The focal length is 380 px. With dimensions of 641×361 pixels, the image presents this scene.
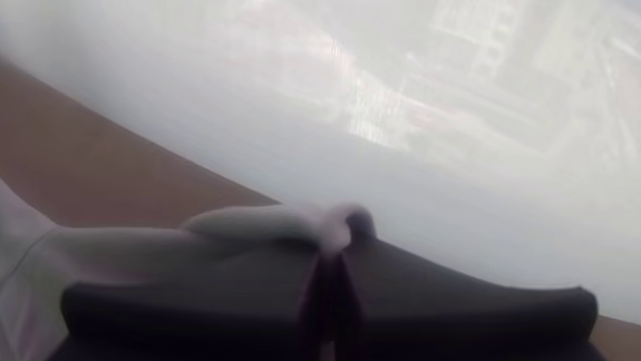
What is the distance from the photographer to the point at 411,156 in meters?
0.478

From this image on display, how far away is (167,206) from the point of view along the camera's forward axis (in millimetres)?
241

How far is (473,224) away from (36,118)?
0.537 metres

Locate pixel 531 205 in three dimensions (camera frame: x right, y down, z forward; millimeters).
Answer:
(271, 39, 443)

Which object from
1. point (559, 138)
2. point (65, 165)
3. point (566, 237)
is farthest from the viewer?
point (566, 237)

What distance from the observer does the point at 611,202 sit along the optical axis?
1.244ft

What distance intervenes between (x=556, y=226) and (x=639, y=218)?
12.2 centimetres

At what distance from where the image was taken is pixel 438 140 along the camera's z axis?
444 millimetres

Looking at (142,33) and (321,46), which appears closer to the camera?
(321,46)

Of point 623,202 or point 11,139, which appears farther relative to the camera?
point 623,202

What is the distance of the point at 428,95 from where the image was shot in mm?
407

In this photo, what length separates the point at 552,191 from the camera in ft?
1.355

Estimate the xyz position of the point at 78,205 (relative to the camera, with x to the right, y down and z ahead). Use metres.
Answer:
(-0.170, 0.023, 0.231)

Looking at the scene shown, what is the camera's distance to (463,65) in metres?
0.363

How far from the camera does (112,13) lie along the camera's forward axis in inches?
20.88

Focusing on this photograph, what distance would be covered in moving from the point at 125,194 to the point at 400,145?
33.5 cm

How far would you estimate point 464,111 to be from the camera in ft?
1.313

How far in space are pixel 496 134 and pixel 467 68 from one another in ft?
0.287

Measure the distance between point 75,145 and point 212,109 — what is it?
0.335 m

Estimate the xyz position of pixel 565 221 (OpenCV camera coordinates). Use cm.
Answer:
(32.3, 6.4, 43.3)

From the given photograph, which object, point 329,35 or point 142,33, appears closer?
point 329,35

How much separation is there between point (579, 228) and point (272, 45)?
47.5cm

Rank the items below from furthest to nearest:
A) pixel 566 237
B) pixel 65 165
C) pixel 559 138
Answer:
pixel 566 237 → pixel 559 138 → pixel 65 165
